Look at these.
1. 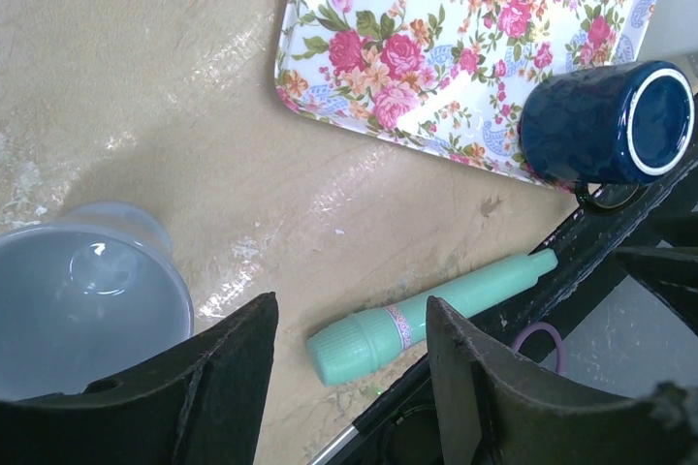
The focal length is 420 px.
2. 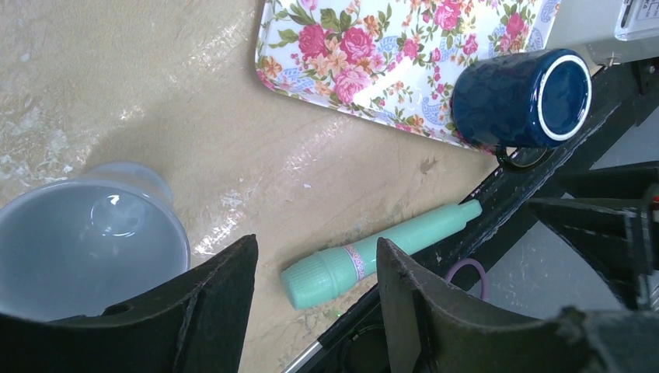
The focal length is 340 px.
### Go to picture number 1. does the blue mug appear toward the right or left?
Right

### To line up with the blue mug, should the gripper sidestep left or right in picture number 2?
Right

